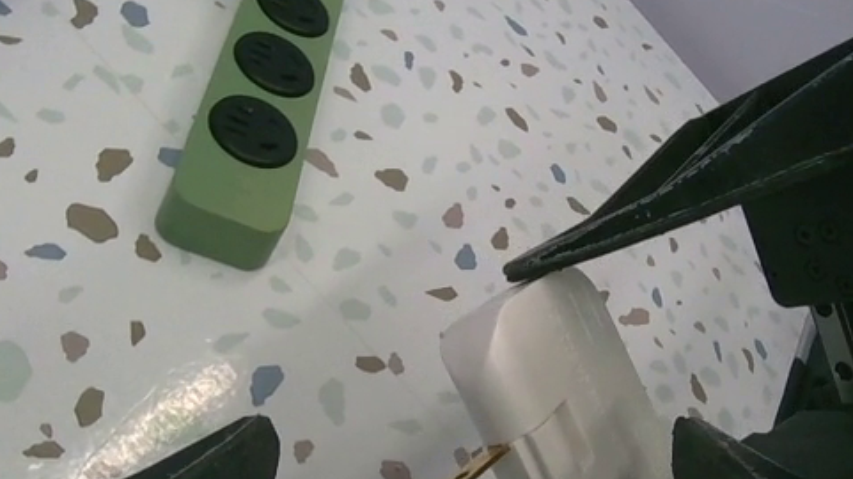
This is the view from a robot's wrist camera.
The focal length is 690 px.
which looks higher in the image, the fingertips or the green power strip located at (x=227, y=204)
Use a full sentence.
The green power strip located at (x=227, y=204) is higher in the image.

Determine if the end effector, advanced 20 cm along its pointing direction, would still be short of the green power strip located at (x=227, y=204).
Nope

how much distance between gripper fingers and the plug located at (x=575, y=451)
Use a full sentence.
From the fingertips, the distance to the plug located at (x=575, y=451) comes to 2 cm.

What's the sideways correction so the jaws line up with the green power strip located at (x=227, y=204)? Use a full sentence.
For the fingers to line up with the green power strip located at (x=227, y=204), the hand should shift 10 cm left.

